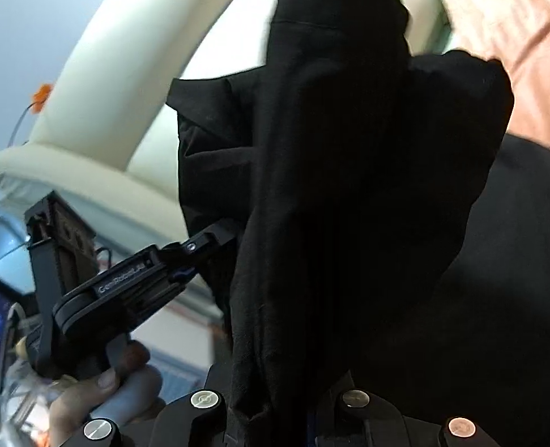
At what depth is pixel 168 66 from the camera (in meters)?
0.66

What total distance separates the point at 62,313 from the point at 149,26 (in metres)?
0.67

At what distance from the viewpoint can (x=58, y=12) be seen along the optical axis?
68.0 cm

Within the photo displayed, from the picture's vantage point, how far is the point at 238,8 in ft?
2.18

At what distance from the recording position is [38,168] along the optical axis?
566 mm

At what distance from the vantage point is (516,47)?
0.35 metres

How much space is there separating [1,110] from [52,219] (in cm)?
77.4

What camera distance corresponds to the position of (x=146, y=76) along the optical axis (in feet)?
2.15

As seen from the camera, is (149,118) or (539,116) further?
(149,118)

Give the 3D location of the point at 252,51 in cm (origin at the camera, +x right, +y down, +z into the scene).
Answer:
(-4.5, -35.9, 66.6)

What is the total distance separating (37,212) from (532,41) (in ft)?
1.96

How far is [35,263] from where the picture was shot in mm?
233

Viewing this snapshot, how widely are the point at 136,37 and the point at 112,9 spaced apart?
12.0 centimetres

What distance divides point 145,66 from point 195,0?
0.19 meters

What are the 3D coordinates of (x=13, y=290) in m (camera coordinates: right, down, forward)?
(-0.606, 0.146, 0.636)

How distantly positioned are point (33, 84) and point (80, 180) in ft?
1.31

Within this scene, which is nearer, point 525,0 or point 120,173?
point 525,0

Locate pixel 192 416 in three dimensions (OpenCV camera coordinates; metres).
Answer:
(-0.020, 0.046, 0.073)

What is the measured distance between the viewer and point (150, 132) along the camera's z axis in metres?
0.67

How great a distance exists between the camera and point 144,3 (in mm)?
637
